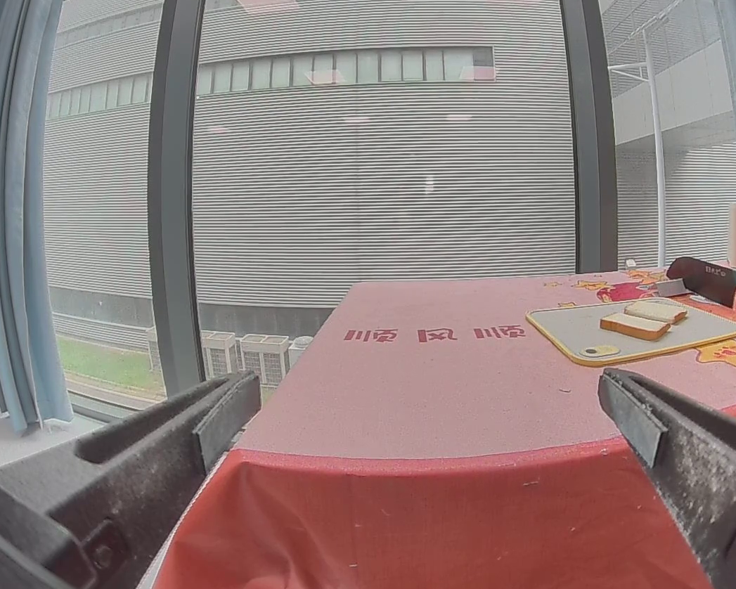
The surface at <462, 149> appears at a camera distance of 108 cm.
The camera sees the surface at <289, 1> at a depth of 101 cm.
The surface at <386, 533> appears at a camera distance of 24 cm.
